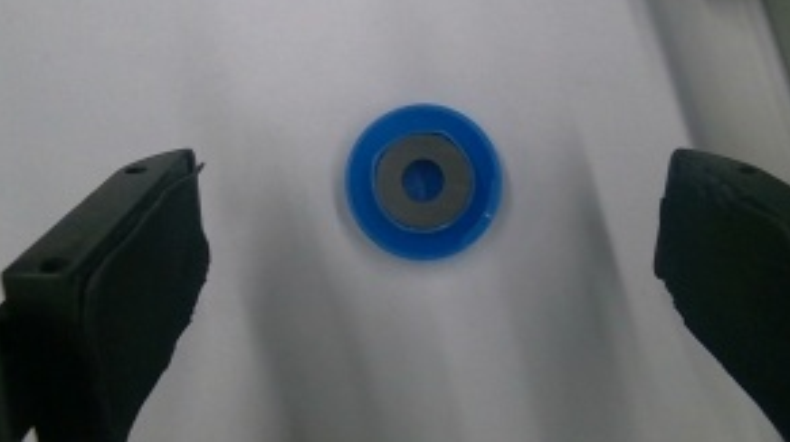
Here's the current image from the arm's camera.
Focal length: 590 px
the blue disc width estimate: 2.9 cm
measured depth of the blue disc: 10.9 cm
